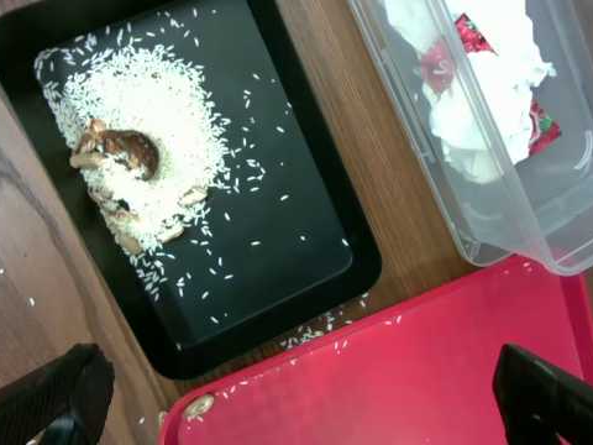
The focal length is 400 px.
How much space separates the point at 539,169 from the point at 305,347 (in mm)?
270

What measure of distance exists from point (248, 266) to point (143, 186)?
0.103 metres

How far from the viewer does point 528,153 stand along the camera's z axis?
0.343 m

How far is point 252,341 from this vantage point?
310 millimetres

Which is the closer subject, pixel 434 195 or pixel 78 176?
pixel 78 176

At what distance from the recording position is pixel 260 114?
0.323 meters

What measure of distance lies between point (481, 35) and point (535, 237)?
0.173 metres

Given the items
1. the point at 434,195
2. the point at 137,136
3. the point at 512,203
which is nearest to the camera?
the point at 512,203

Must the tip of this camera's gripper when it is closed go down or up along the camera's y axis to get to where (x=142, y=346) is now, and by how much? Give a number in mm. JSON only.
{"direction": "down", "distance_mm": 54}

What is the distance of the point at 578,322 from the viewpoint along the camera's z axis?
387 mm

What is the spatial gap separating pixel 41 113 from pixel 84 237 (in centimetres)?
9.7

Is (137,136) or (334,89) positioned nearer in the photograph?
(137,136)

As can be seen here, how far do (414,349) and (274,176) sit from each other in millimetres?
202

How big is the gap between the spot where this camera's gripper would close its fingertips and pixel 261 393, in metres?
0.274

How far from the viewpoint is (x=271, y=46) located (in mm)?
314

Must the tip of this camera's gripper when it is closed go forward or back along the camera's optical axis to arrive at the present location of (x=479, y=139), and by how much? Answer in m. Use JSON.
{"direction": "forward", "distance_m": 0.177}

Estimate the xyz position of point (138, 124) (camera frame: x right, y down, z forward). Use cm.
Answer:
(-12.0, -7.5, 30.7)

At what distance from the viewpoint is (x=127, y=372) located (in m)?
0.323

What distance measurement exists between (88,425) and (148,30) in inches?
11.61

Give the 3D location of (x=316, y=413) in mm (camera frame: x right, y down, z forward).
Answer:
(18, 169, 354)

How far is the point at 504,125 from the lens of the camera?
32.3 cm

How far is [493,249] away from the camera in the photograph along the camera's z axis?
0.360 m

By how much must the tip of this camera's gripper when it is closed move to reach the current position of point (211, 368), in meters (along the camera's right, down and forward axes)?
(-0.063, 0.074, 0.200)

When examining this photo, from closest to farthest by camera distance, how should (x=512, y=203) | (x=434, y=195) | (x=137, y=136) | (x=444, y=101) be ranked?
(x=512, y=203)
(x=137, y=136)
(x=444, y=101)
(x=434, y=195)

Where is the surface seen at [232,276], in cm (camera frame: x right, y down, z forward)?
(-5.2, 4.4, 33.0)

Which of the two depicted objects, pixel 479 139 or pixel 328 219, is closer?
pixel 479 139

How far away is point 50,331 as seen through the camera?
0.310 meters
